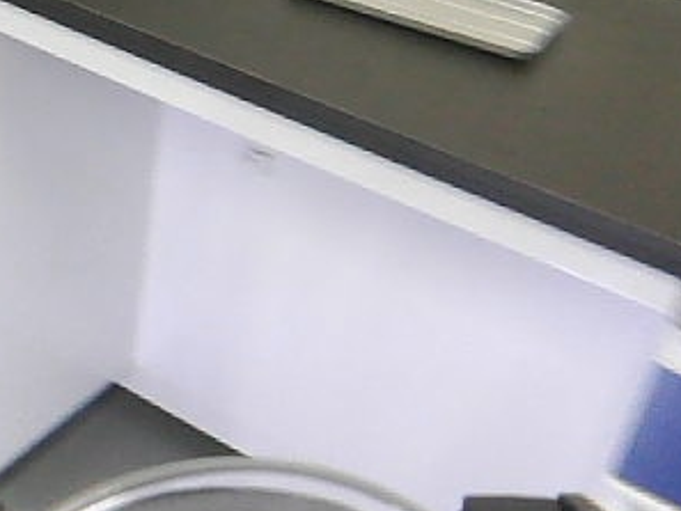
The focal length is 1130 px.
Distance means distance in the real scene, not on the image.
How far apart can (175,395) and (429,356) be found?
43.0 centimetres

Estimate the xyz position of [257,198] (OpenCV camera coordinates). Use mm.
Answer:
(-102, -71, 1394)

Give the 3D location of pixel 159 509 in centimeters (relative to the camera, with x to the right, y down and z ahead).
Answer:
(-1.7, 2.4, 10.6)

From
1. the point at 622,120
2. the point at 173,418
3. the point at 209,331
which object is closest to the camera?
the point at 622,120

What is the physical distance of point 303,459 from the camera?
1494 mm

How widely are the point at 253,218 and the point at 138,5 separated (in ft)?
1.592

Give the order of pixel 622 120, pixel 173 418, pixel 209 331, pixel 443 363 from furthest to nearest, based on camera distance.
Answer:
pixel 173 418 > pixel 209 331 > pixel 443 363 > pixel 622 120

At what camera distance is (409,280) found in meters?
1.336

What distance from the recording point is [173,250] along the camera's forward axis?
1497mm

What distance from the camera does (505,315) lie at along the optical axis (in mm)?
1292

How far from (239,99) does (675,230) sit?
0.338 metres

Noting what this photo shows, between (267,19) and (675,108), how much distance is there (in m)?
0.348

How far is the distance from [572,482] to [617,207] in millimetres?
600

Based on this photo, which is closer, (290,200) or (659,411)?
(659,411)

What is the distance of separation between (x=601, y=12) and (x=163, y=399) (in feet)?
2.727

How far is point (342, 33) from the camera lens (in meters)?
0.986

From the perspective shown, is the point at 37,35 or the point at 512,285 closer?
the point at 37,35

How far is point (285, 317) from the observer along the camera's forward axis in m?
1.451

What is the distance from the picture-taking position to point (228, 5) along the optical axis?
3.266ft

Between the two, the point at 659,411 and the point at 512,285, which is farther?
the point at 512,285

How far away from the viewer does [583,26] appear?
110.5 centimetres

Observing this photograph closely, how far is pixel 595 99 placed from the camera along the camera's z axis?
960 millimetres

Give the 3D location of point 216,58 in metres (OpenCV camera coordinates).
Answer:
(-0.098, -0.156, 0.892)
